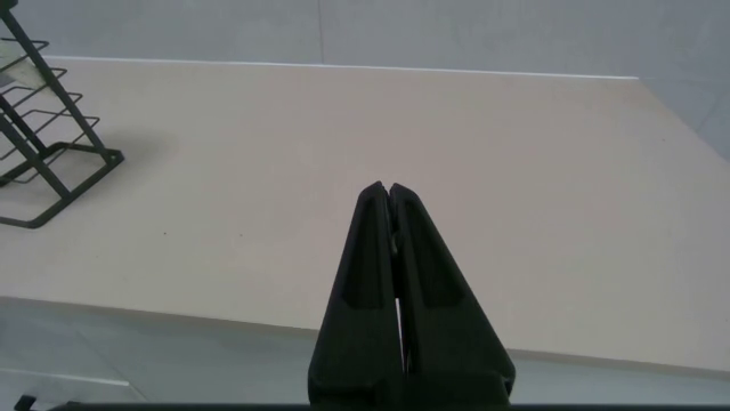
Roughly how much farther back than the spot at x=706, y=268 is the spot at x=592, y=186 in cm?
9.0 centimetres
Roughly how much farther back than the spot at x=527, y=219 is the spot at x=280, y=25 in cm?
29.7 centimetres
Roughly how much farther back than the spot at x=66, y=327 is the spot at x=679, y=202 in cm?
6.2 centimetres
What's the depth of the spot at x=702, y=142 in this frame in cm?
53.6 centimetres
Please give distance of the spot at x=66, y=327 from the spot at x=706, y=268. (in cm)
65.5 centimetres
